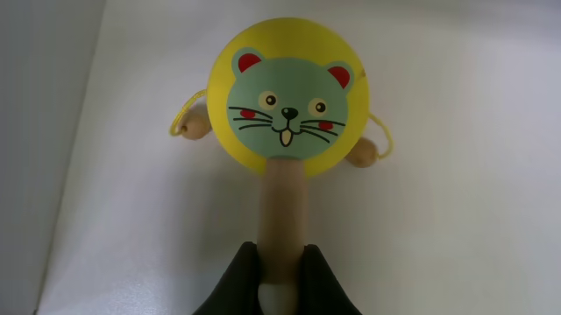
What's the along-axis gap between the gripper tips and the rattle drum seen at (287, 96)? Give it in centimeters.

0.9

Work out how far left or right the rattle drum seen at (287, 96) is from the claw. Give it in centimeters.

right: 0.2

